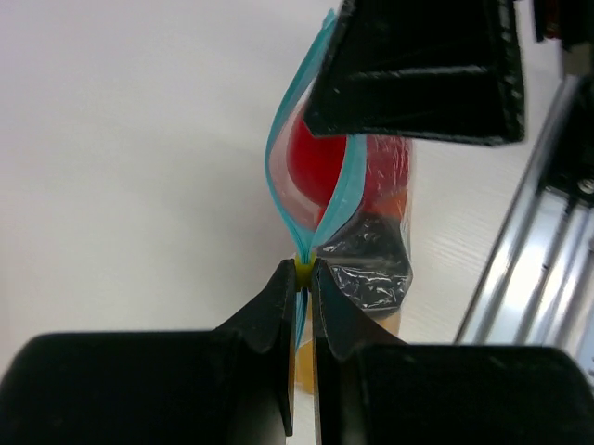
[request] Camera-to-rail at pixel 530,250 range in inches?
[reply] The depth is 12.6 inches.
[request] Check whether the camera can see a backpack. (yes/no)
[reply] no
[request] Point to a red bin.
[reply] This image doesn't seem to have a red bin in it.
